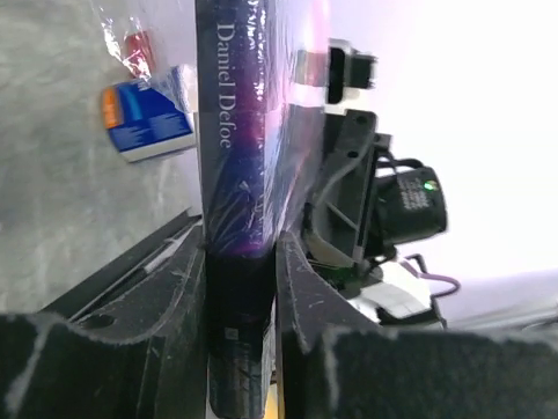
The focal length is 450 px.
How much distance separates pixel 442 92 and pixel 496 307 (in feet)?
1.306

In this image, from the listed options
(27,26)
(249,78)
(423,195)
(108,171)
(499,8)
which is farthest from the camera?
(499,8)

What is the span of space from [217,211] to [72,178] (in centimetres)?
37.4

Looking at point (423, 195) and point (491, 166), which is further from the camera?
point (491, 166)

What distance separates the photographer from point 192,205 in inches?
30.11

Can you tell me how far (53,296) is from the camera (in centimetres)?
37.3

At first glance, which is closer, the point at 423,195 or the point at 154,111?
the point at 423,195

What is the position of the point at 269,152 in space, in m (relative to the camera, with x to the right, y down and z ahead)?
(-0.003, -0.015, 0.115)

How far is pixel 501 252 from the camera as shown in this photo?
31.69 inches

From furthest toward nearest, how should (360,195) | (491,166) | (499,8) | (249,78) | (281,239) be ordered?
(491,166), (499,8), (360,195), (281,239), (249,78)

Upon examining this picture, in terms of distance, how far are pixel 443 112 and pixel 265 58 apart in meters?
0.712

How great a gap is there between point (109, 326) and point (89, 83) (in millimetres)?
513

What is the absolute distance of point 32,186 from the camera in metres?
0.378

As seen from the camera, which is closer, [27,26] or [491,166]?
[27,26]

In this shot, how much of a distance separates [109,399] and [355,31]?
2.456 ft

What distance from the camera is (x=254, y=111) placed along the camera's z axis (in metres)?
0.106

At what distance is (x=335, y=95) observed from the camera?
0.325m

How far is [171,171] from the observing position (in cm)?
71.0

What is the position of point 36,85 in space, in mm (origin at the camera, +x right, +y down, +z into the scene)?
(-229, -118, 414)

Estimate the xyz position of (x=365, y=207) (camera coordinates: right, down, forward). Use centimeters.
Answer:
(5.4, -0.1, 28.5)

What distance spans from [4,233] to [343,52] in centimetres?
28.3

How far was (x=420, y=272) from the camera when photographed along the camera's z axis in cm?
62.0

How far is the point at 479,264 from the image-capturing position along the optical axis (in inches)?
32.00
